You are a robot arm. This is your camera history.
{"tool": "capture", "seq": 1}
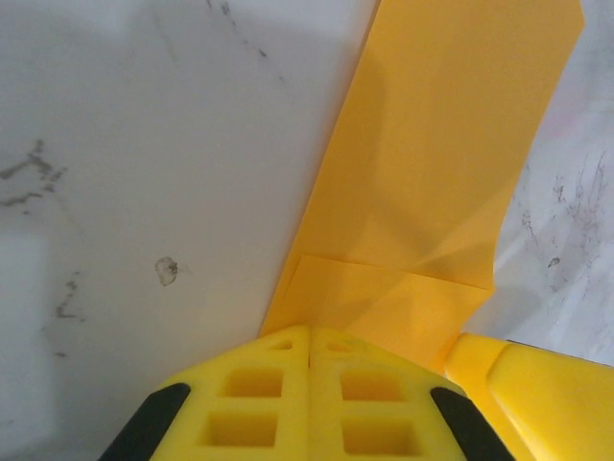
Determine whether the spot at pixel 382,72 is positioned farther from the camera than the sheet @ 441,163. nope
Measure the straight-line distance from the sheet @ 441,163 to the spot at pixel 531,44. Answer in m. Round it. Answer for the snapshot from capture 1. Roughly 0.05 m in a straight line.
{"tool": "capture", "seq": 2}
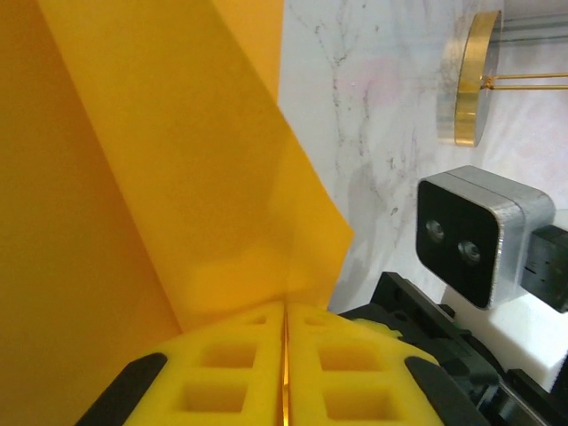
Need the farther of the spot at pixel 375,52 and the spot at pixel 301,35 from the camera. My answer is the spot at pixel 375,52.
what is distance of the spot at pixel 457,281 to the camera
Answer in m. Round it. It's 0.14 m away.
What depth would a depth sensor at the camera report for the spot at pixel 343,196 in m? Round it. 0.17 m or so.
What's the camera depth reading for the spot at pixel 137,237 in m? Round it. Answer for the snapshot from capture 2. Maybe 0.08 m.
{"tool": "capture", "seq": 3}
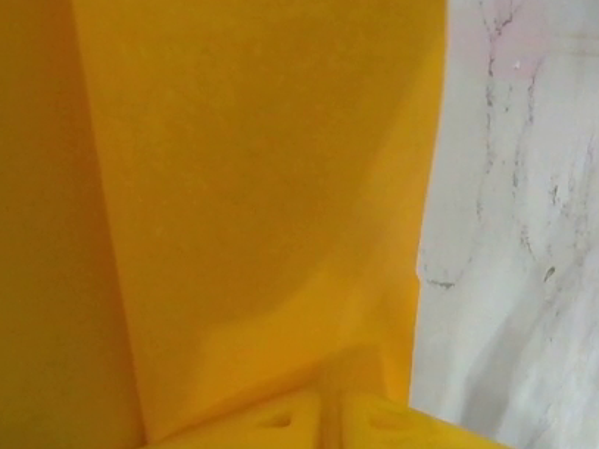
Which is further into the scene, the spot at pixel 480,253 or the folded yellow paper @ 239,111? The spot at pixel 480,253 is farther.
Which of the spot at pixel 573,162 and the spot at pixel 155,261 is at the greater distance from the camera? The spot at pixel 573,162.
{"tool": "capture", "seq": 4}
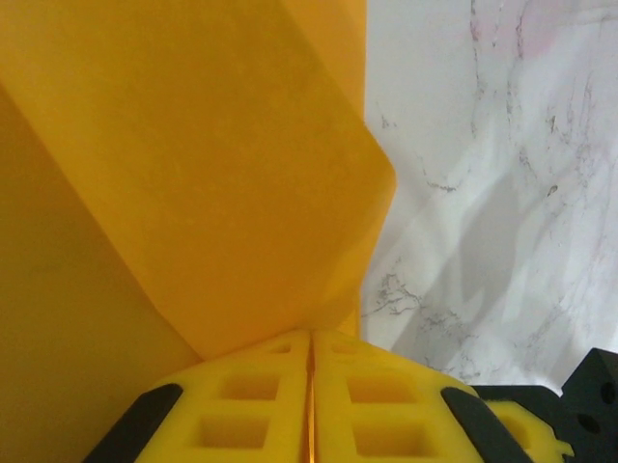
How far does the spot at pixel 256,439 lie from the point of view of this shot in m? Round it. It's 0.06 m away.
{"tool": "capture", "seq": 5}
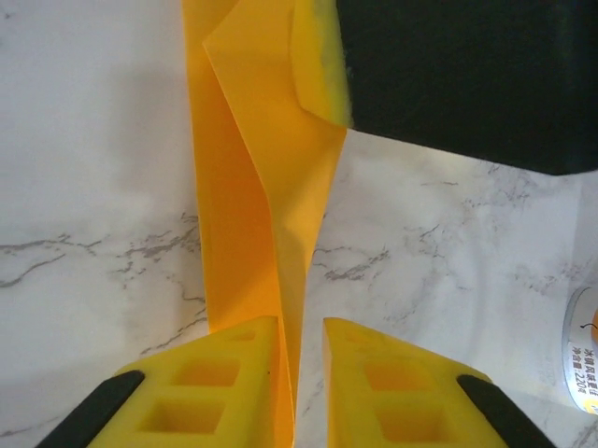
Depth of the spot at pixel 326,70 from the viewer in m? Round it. Around 0.07 m.
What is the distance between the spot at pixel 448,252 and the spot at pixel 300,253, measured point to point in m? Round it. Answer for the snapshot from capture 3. It comes to 0.06 m.
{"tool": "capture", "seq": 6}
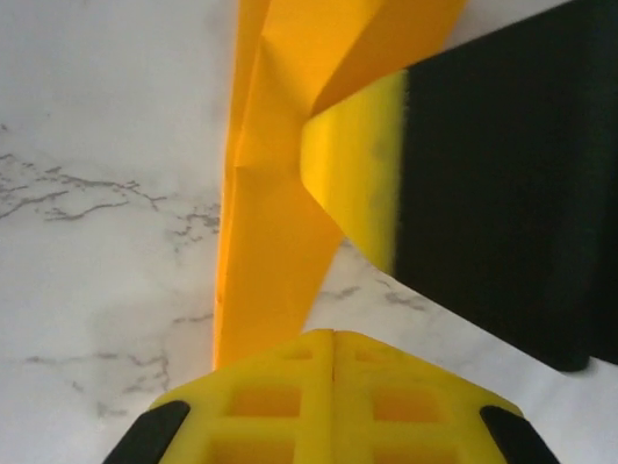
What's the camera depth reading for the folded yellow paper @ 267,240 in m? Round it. Close to 0.11 m.
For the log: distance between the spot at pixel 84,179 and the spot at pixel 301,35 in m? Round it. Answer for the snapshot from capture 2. approx 0.09 m
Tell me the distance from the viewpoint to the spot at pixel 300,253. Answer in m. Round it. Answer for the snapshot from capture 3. It's 0.09 m away.
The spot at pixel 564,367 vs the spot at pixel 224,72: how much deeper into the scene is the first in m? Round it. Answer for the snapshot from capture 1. About 0.03 m.
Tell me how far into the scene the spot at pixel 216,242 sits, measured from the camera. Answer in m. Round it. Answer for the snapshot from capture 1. 0.07 m, roughly.
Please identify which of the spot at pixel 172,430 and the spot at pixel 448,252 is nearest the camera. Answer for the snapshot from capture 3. The spot at pixel 172,430, by the look of it.
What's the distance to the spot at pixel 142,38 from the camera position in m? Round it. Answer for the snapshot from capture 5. 0.09 m from the camera.
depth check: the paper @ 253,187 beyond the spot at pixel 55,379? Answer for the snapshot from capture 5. yep
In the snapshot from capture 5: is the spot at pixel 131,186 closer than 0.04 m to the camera nope
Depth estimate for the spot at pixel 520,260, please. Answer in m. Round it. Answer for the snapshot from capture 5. It's 0.19 m away.
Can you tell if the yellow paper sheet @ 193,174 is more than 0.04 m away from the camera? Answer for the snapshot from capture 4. yep
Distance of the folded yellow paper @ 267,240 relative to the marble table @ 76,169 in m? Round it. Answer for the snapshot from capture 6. 0.04 m or so.
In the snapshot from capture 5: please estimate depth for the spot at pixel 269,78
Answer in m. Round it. Roughly 0.09 m from the viewpoint.
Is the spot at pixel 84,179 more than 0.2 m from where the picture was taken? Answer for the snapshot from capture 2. nope
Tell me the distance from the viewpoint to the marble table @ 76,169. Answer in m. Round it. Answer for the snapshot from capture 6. Close to 0.09 m.
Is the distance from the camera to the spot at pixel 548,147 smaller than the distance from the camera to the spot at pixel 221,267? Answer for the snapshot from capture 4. nope
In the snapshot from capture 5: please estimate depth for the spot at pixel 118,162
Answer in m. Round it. Looks like 0.09 m.
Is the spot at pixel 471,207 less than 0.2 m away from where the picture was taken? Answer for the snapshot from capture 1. yep
